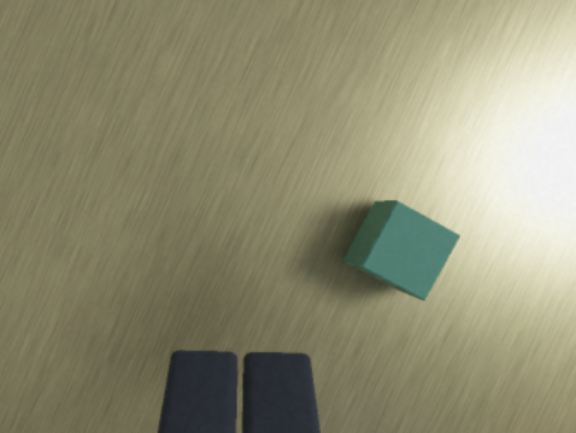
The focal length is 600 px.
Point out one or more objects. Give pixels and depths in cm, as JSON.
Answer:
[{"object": "block", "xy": [402, 247], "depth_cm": 18.4}]

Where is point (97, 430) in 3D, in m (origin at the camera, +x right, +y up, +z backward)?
(-0.064, -0.072, -0.192)

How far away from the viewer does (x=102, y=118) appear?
191 millimetres

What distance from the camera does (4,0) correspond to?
0.610 feet

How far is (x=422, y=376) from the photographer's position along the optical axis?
0.21 m

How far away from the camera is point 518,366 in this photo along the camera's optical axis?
21.5 centimetres

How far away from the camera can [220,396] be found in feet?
0.29

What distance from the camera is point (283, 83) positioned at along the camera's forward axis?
200 mm

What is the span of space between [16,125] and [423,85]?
13.3 cm

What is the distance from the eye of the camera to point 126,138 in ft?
0.63

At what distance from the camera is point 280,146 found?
0.658ft

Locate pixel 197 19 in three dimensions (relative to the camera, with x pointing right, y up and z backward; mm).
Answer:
(-29, 63, -196)
